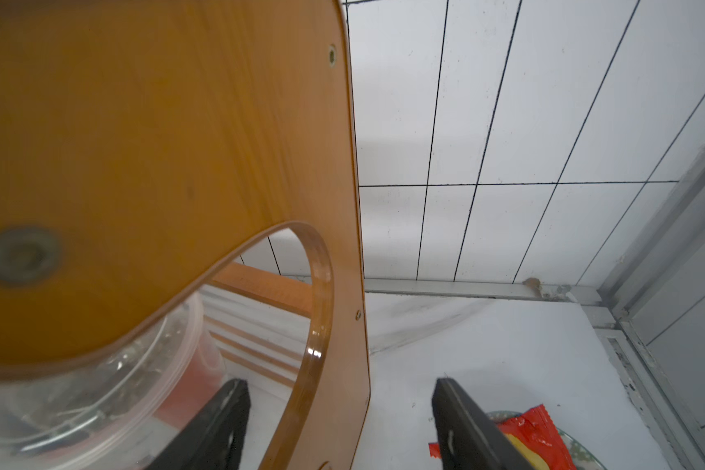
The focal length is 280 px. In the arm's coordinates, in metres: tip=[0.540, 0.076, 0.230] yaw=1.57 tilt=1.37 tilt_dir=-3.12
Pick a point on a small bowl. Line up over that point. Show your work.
Small bowl: pixel (575, 450)
Going straight down, the gripper lands: below the image
Error right in the image ≈ 0.150 m
Error up in the image ≈ 0.024 m
Image right, in the arm's axes = (cos(yaw), sin(yaw)) = (cos(1.57), sin(1.57)) = (0.001, 1.000)
Image up, in the arm's axes = (-sin(yaw), cos(yaw)) = (-1.000, 0.001)
Move = error right × image right + error up × image up = 0.150 × (0.001, 1.000) + 0.024 × (-1.000, 0.001) = (-0.024, 0.150) m
New position = tip + move = (0.540, 0.076) + (-0.024, 0.150) = (0.516, 0.226) m
Length of the move = √((-0.024)² + 0.150²) = 0.152 m
Lined up to begin with (within 0.02 m)? 0.152 ≥ 0.02, so no
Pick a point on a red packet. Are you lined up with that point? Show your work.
Red packet: pixel (533, 441)
Going straight down, the gripper lands: below the image
Error right in the image ≈ 0.122 m
Error up in the image ≈ 0.028 m
Image right, in the arm's axes = (cos(yaw), sin(yaw)) = (cos(1.57), sin(1.57)) = (0.001, 1.000)
Image up, in the arm's axes = (-sin(yaw), cos(yaw)) = (-1.000, 0.001)
Move = error right × image right + error up × image up = 0.122 × (0.001, 1.000) + 0.028 × (-1.000, 0.001) = (-0.028, 0.122) m
New position = tip + move = (0.540, 0.076) + (-0.028, 0.122) = (0.512, 0.198) m
Length of the move = √((-0.028)² + 0.122²) = 0.125 m
Lined up (within 0.02 m)? 0.125 ≥ 0.02, so no
